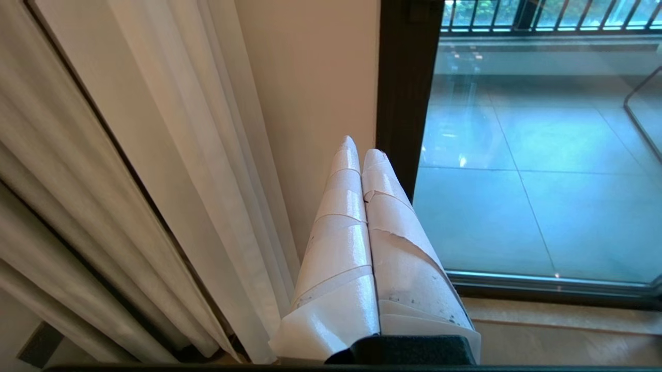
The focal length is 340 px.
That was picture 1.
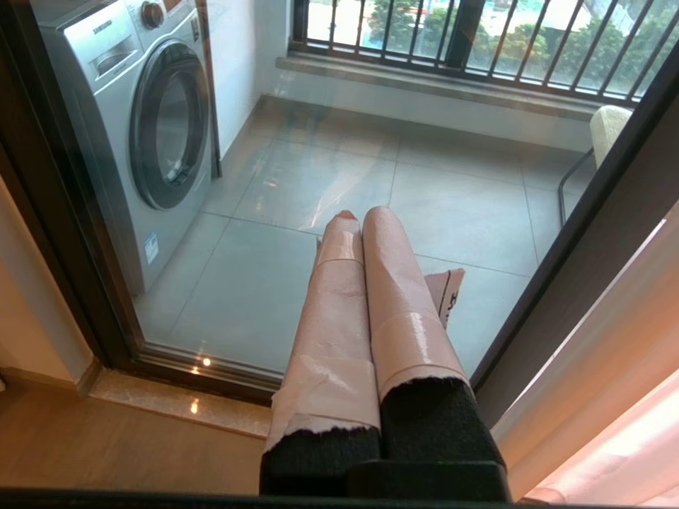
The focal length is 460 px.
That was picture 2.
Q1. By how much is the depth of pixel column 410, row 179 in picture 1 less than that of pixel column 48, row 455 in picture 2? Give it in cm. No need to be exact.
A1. 26 cm

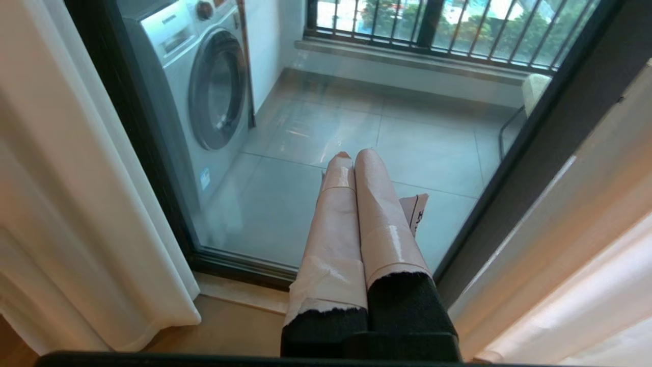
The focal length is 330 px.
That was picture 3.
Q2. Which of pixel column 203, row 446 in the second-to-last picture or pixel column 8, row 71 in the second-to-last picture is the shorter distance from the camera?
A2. pixel column 8, row 71 in the second-to-last picture

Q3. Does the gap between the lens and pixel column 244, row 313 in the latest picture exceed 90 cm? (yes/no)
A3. yes

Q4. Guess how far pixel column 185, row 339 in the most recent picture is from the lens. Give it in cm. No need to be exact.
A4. 113 cm

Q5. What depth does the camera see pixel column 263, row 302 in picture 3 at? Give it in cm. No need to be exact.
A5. 124 cm

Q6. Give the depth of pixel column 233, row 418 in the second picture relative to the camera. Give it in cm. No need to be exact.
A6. 123 cm

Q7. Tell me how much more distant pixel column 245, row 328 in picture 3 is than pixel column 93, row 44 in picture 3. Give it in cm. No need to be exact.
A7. 54 cm

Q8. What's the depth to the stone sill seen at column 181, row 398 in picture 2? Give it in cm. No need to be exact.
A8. 125 cm

